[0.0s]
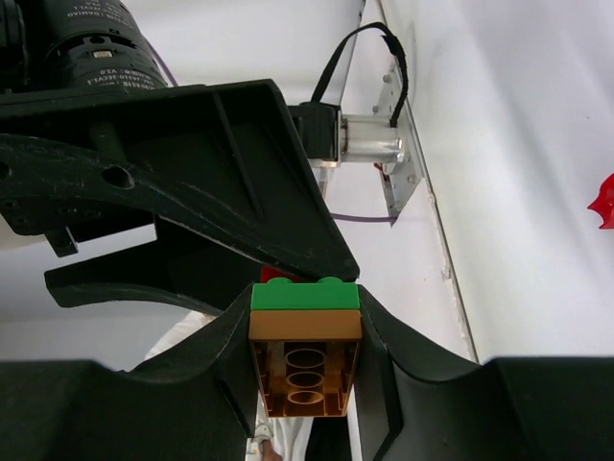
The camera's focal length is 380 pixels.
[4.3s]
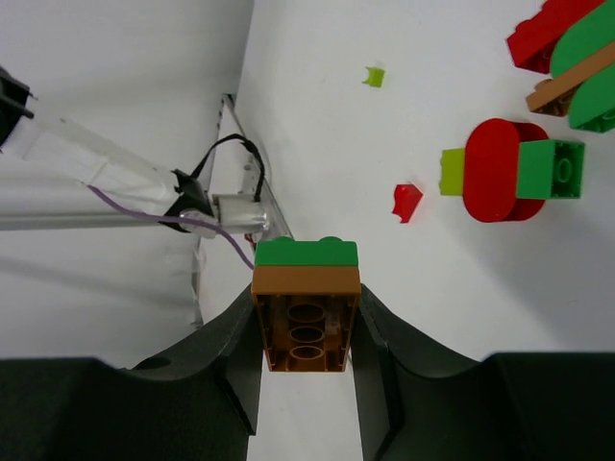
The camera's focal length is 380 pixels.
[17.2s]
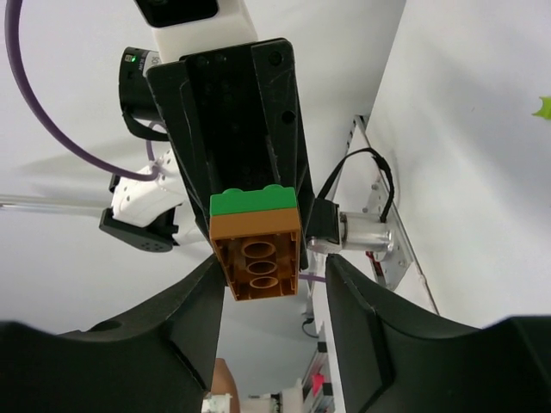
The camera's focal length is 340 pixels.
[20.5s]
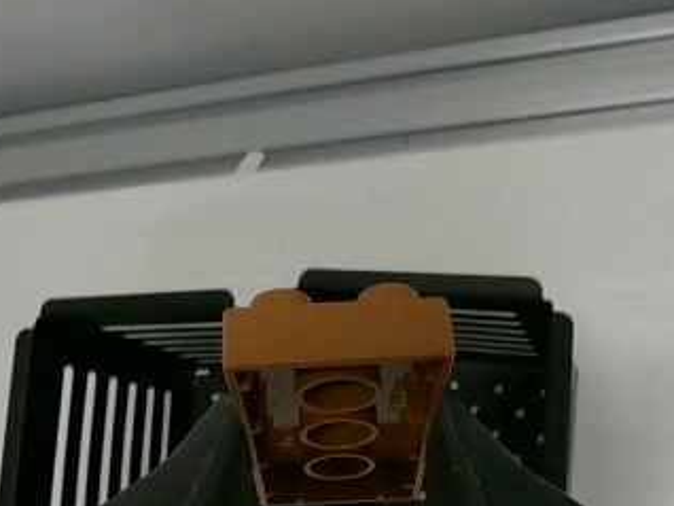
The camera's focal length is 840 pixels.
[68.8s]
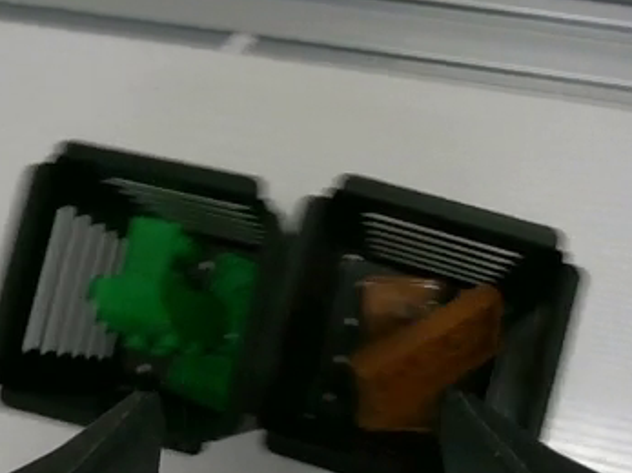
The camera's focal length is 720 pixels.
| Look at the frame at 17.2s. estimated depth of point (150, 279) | 117.4 centimeters |
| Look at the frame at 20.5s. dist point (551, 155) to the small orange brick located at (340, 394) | 23.6 centimeters |
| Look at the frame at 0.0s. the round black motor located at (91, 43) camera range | 16.6 centimeters |
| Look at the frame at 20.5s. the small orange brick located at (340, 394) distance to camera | 12.6 centimeters |
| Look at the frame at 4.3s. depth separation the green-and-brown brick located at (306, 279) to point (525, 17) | 12.6 centimeters |
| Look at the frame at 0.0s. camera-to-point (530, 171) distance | 27.9 centimeters |
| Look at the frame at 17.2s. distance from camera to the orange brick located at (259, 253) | 13.2 centimeters |
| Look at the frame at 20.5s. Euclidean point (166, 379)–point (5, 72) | 18.7 centimeters |
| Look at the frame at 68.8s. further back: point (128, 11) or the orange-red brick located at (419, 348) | point (128, 11) |
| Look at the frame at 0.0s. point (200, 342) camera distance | 8.7 centimeters |
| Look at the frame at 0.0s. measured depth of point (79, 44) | 16.6 centimeters |
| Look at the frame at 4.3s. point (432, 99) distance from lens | 30.7 centimeters |
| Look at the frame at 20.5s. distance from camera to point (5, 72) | 41.8 centimeters |
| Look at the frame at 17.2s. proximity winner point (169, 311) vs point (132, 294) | point (169, 311) |
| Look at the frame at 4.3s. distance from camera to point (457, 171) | 25.2 centimeters |
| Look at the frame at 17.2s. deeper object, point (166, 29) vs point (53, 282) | point (53, 282) |
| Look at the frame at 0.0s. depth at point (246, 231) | 12.4 centimeters |
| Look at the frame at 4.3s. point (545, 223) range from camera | 23.1 centimeters |
